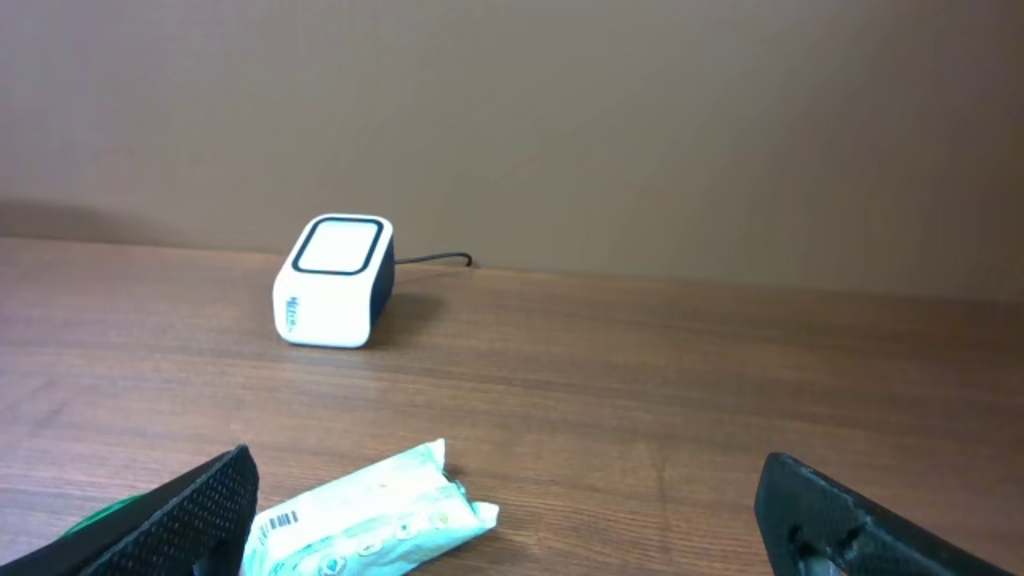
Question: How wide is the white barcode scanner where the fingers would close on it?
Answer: about 4.0 inches

